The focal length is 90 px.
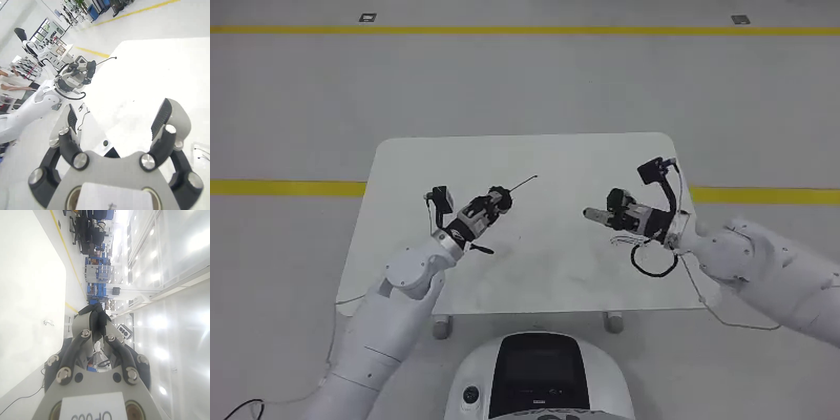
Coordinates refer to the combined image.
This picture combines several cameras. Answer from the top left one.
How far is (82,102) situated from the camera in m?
2.023

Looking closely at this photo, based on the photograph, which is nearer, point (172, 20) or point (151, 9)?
point (172, 20)

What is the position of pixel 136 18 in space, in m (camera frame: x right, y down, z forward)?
(0.806, -2.223, 2.016)

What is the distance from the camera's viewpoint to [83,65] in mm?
271

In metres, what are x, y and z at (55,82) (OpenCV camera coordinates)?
(-0.171, -0.081, 0.328)

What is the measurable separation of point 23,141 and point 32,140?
0.664 m

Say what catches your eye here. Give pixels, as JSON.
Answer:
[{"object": "thin black zip tie", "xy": [105, 60]}]

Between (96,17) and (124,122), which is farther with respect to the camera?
(96,17)

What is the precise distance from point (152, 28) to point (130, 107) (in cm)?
201.8

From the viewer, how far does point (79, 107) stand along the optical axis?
2.022 m

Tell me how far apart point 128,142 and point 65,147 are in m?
0.326

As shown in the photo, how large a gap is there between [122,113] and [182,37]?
1.530m

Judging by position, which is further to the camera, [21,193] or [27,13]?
[27,13]

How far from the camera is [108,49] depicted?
88.97 inches

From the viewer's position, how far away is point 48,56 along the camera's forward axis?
261.1cm

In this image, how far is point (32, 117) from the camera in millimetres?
395

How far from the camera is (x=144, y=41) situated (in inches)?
20.38

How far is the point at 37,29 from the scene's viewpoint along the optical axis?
5316 millimetres
